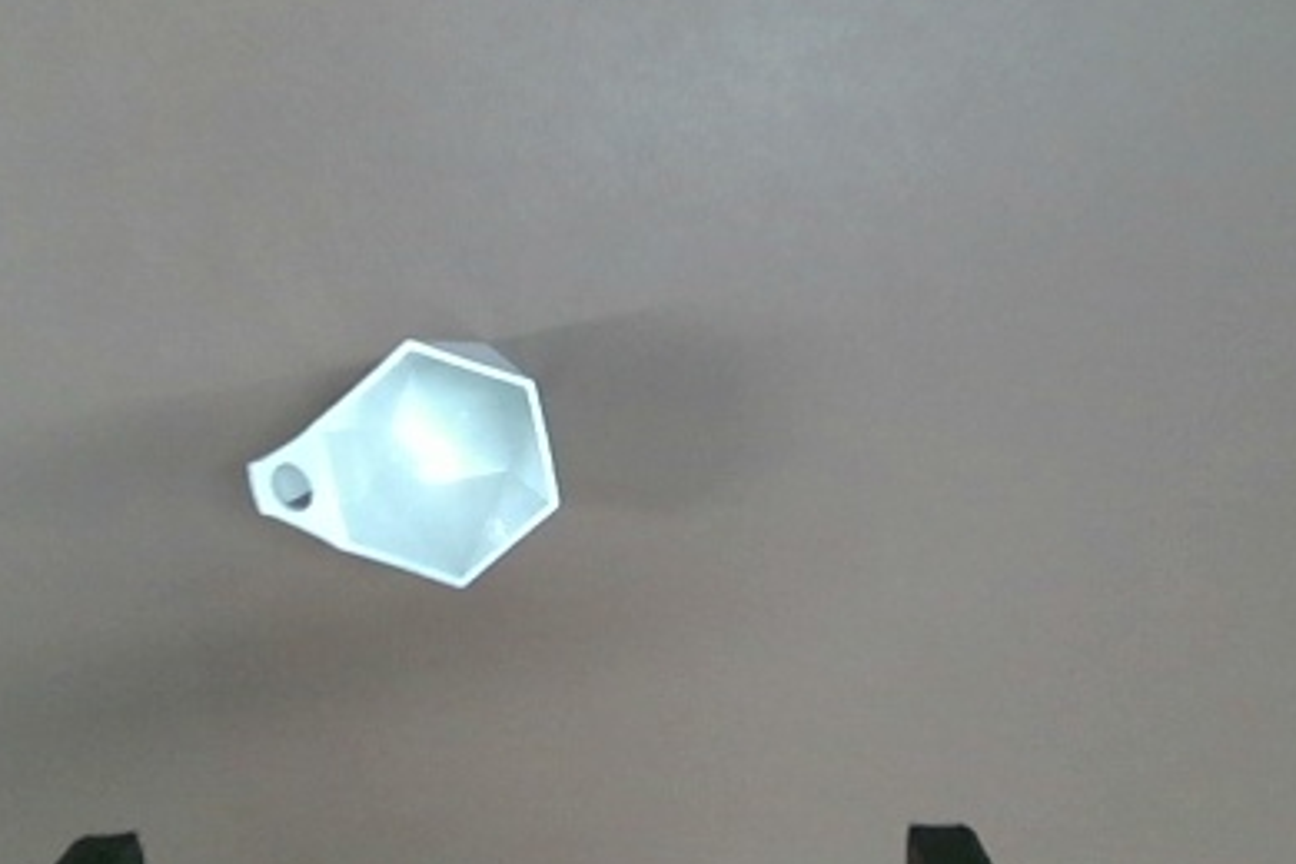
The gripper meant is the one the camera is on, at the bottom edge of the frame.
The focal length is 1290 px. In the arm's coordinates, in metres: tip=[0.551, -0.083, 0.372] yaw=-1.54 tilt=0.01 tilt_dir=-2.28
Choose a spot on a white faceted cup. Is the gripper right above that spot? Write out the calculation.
White faceted cup: pixel (423, 476)
Spot straight below the gripper: (572, 417)
Offset right in the image ≈ -0.060 m
Offset up in the image ≈ -0.020 m
Image right, in the arm's axes = (cos(yaw), sin(yaw)) = (cos(-1.54), sin(-1.54)) = (0.031, -1.000)
Image up, in the arm's axes = (-sin(yaw), cos(yaw)) = (1.000, 0.031)
Move = offset right × image right + offset up × image up = -0.060 × (0.031, -1.000) + (-0.020) × (1.000, 0.031) = (-0.022, 0.059) m
New position = tip + move = (0.551, -0.083) + (-0.022, 0.059) = (0.529, -0.024) m
Length of the move = √((-0.022)² + 0.059²) = 0.063 m
Lined up (within 0.02 m)? 0.063 ≥ 0.02, so no
